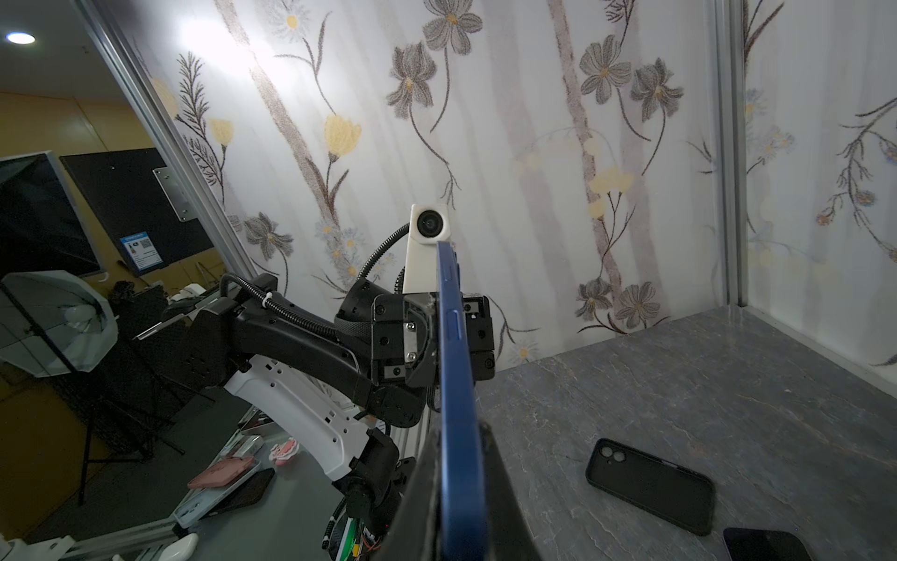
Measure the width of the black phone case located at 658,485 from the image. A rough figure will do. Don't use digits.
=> seven centimetres
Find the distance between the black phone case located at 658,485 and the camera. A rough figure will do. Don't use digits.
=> forty-four centimetres
